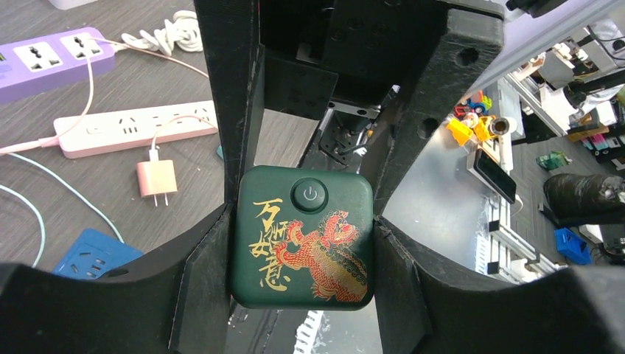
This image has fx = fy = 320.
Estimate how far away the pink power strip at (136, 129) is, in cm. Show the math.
Real size ≈ 4.9 cm
Edges: (133, 109), (140, 146)
Apparent size = √((140 - 133)² + (146 - 109)²) = 38 px
Depth = focal length · real size / apparent size = 320 · 4.9 / 38 = 41.3 cm
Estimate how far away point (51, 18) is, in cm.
42.7
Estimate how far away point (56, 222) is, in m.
0.353
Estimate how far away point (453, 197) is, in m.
0.766
